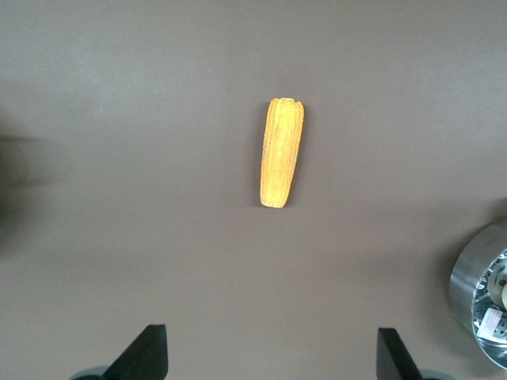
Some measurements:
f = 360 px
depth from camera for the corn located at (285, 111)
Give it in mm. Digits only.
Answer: 484
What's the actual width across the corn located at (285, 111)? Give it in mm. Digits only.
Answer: 48
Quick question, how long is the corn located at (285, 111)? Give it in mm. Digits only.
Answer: 152
